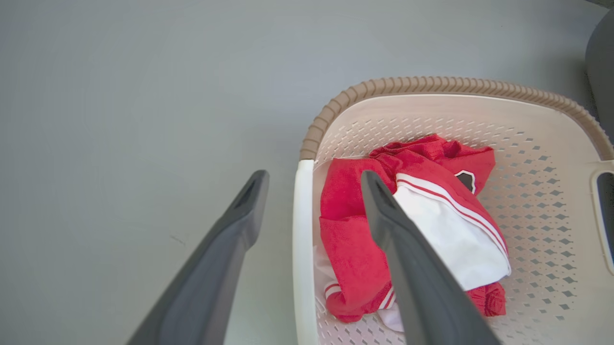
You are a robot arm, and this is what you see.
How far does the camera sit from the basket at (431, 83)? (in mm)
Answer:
Approximately 158 mm.
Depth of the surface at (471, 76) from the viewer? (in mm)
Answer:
Approximately 371 mm.
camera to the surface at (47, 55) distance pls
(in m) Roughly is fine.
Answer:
Approximately 0.25 m.
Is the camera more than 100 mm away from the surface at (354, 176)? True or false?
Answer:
True.
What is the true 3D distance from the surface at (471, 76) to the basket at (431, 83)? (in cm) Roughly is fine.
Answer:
Approximately 29 cm.
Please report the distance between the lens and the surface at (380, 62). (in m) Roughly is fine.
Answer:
Approximately 0.34 m.
